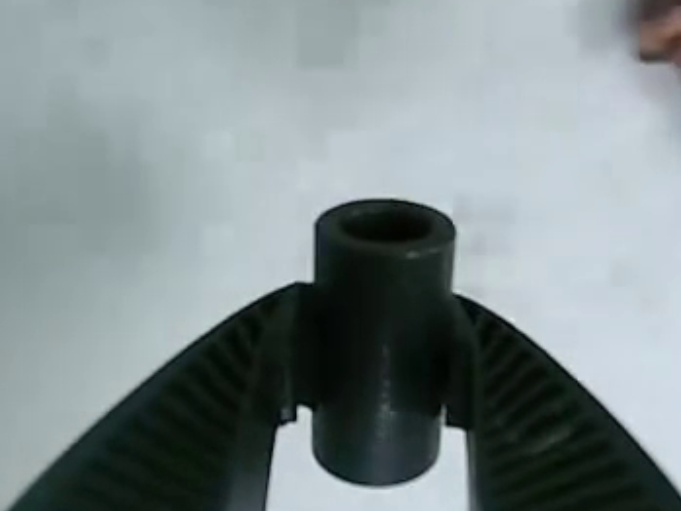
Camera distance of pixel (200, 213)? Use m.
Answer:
0.180 m
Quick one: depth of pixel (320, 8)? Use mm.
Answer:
167 mm
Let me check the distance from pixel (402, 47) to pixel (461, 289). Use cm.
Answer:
5.2 cm
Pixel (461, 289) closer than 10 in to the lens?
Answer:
yep
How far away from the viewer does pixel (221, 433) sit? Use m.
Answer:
0.103 m
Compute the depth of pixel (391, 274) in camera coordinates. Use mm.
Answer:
119 mm
